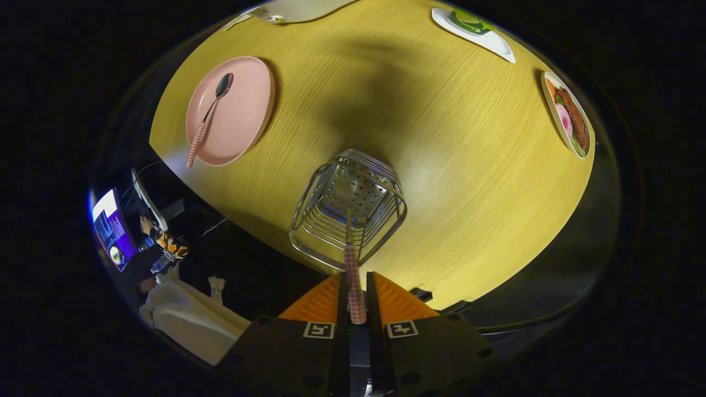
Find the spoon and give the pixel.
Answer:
(198, 140)

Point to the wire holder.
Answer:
[347,212]

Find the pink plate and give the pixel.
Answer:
(242, 121)

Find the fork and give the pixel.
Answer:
(354, 286)

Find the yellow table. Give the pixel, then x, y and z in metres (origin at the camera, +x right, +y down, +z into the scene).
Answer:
(468, 165), at (0.135, -0.056, 0.185)

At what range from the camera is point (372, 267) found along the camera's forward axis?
0.930 feet

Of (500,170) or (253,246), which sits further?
(253,246)

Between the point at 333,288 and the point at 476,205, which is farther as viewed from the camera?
the point at 476,205

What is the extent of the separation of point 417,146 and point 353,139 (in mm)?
73

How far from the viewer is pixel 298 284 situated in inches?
11.73

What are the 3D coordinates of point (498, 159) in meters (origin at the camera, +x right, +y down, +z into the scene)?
(0.181, -0.068, 0.173)

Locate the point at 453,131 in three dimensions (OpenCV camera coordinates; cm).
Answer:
(11.0, -9.8, 17.1)

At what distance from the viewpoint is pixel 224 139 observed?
0.211 meters

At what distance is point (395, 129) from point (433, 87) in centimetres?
8.0

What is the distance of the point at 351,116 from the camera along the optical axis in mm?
182

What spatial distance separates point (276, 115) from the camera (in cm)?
19.1

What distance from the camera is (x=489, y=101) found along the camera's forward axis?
0.460 feet

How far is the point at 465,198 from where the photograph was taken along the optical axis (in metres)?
0.204

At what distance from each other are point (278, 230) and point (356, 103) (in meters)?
0.249

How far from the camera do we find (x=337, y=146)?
0.669 feet

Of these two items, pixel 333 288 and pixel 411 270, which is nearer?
pixel 333 288

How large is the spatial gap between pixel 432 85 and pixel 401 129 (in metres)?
0.077
